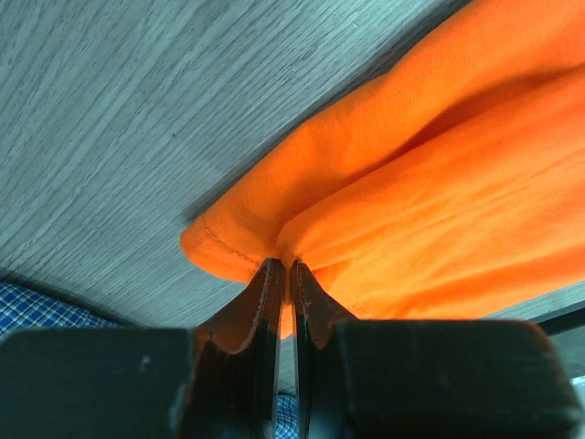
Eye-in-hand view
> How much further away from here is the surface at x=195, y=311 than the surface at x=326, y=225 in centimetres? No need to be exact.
8
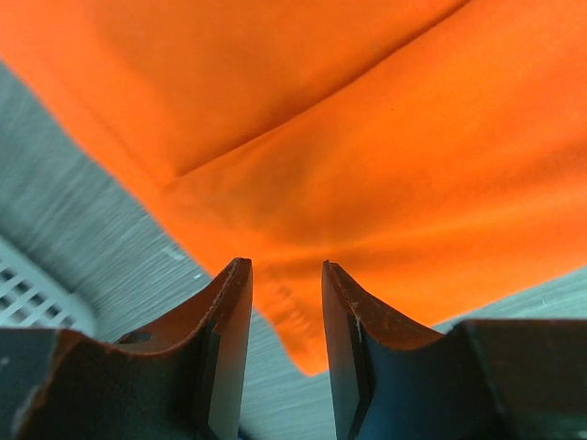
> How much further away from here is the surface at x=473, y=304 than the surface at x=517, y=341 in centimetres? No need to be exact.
12
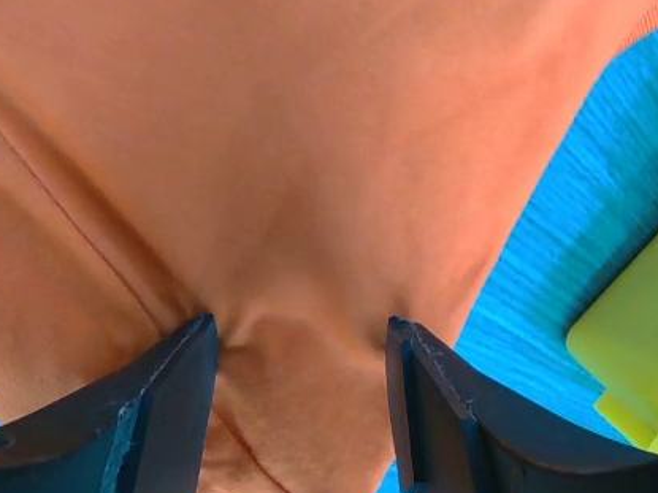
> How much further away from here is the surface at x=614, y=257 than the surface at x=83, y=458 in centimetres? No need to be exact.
15
